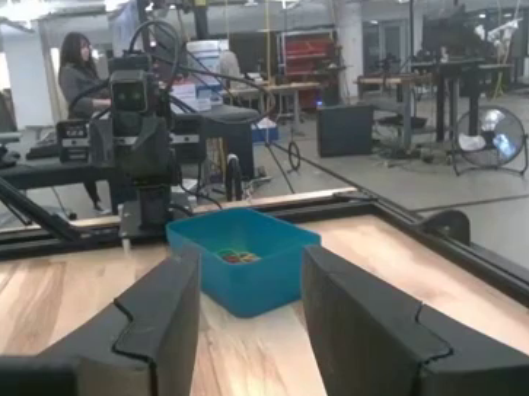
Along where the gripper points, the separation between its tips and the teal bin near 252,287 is 34.2 cm.
